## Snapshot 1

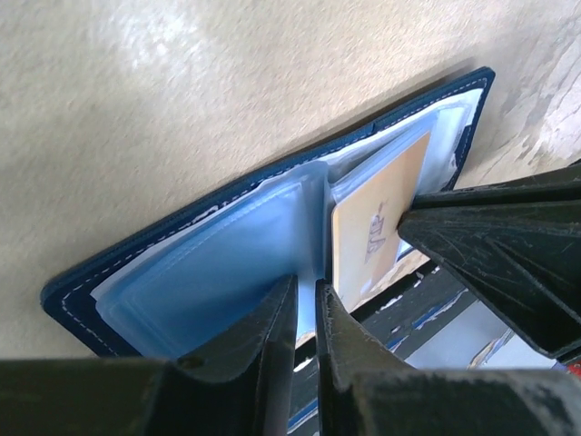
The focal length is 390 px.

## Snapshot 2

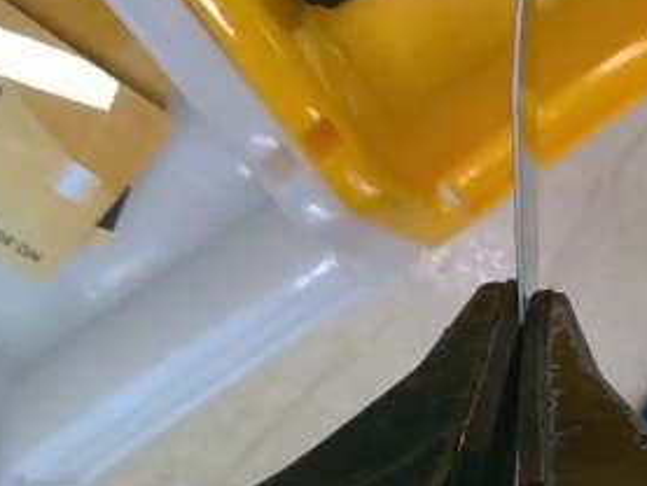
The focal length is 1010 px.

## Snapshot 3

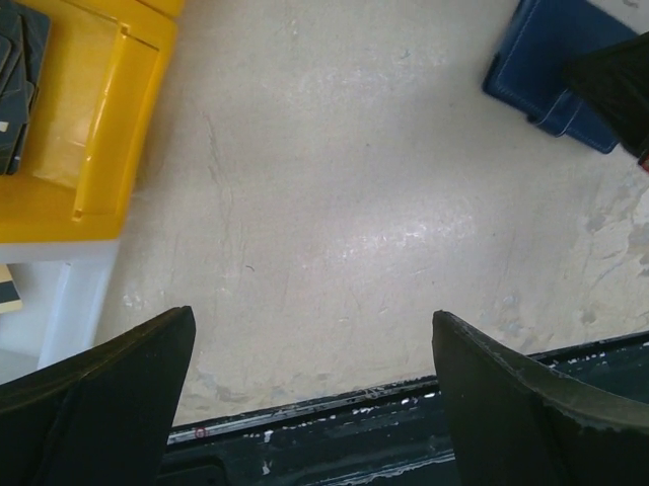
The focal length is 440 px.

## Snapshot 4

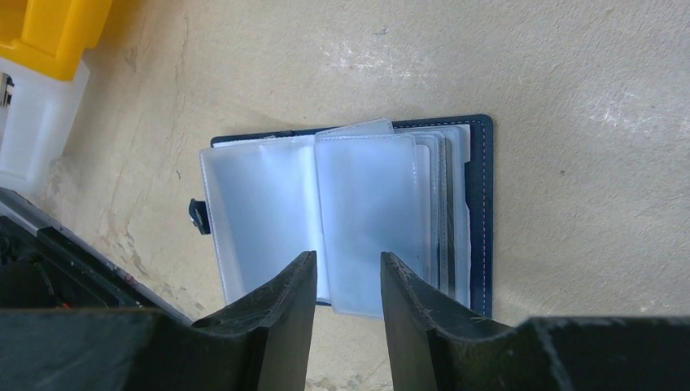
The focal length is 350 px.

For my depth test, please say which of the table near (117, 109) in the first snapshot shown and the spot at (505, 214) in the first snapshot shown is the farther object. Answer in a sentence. The more distant is the spot at (505, 214) in the first snapshot shown.
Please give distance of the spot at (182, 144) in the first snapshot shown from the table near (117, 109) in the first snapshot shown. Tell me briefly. ~1.7 cm
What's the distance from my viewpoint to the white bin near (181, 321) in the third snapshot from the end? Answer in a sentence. The camera is 26.4 cm from the white bin near (181, 321) in the third snapshot from the end.
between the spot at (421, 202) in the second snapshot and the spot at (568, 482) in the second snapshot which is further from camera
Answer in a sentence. It's the spot at (421, 202) in the second snapshot.
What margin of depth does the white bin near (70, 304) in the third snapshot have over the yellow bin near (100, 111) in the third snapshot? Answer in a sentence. The gap is 3.3 cm.
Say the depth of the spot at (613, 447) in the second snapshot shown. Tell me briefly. Looks like 8.5 cm.
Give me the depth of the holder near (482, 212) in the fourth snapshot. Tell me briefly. Depth: 15.9 cm.
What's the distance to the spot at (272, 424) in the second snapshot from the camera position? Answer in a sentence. It's 32.4 cm away.
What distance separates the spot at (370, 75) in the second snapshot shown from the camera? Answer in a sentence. It's about 26.5 cm away.
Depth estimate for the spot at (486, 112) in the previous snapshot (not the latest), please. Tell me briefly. Looks like 29.1 cm.
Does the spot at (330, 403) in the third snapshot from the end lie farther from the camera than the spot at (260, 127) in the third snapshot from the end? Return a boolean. True
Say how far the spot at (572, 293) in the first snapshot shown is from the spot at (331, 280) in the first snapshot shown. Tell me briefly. About 9.1 cm apart.
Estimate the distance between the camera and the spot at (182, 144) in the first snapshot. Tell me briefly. Somewhere near 9.5 cm.
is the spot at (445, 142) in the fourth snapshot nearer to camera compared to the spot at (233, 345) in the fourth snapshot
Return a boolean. False
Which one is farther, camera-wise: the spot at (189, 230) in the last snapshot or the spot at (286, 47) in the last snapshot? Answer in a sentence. That's the spot at (189, 230) in the last snapshot.
